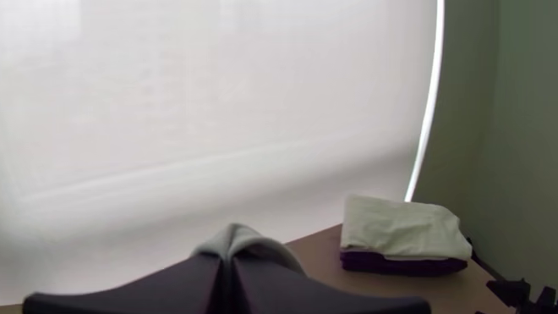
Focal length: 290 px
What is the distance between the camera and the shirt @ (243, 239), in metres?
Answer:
0.105 metres
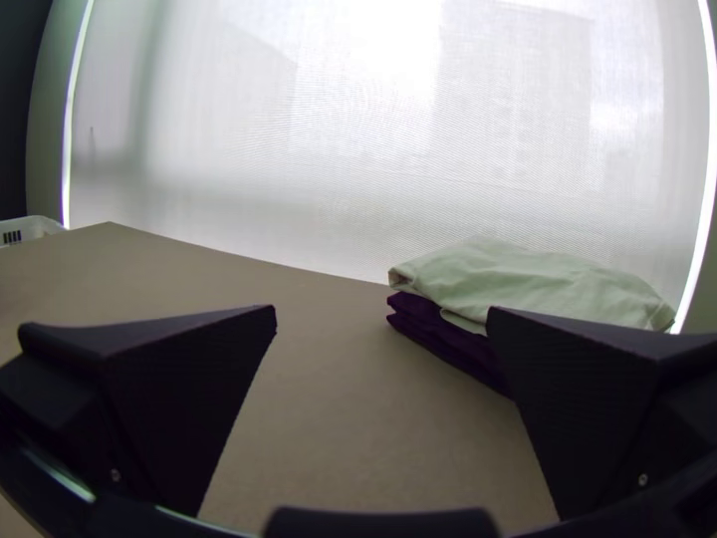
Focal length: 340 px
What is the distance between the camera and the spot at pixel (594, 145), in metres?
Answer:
0.482 metres
